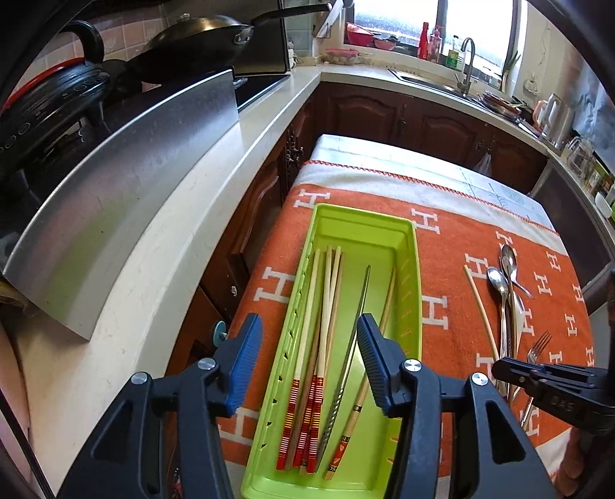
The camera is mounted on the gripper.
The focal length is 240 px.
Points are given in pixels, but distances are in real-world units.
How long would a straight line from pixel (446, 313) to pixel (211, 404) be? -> About 10.3 inches, straight-line.
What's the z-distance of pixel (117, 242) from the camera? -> I'd say 5.6 inches.
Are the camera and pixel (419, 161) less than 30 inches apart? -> yes
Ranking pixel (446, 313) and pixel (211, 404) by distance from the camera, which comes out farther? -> Probably pixel (446, 313).
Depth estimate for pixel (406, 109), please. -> 26.9 inches, roughly.
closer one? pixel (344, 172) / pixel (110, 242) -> It looks like pixel (110, 242) is nearer.
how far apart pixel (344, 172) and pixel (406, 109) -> Close to 23.1 inches.
